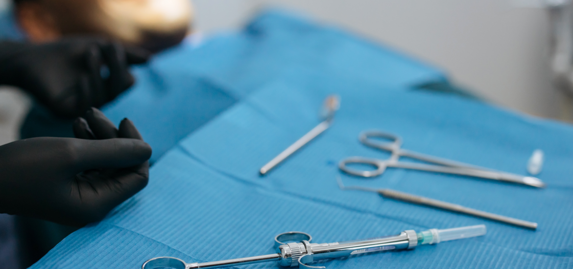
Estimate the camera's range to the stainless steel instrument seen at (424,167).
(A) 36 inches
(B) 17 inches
B
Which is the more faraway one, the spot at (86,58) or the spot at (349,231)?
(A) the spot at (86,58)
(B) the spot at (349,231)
A
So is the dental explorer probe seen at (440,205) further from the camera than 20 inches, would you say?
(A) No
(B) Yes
A
